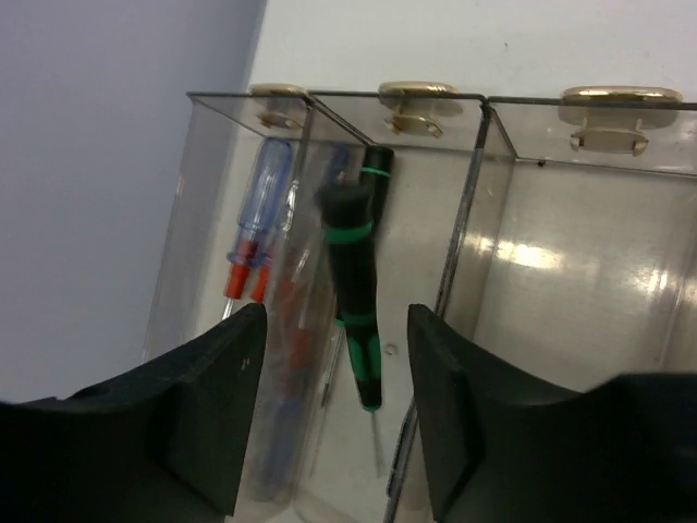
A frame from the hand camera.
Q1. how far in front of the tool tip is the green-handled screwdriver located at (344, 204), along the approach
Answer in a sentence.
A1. Only counting the approach direction, the green-handled screwdriver located at (344, 204) is forward of the fingertip plane by 0.007 metres.

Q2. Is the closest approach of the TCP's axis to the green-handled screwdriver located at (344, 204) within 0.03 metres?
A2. No.

